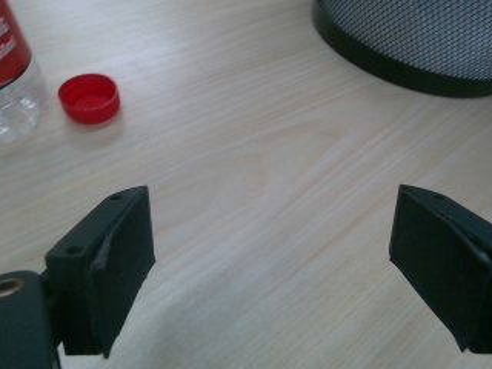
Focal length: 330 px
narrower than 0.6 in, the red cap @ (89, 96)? nope
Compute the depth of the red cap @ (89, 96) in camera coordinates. 7.9 in
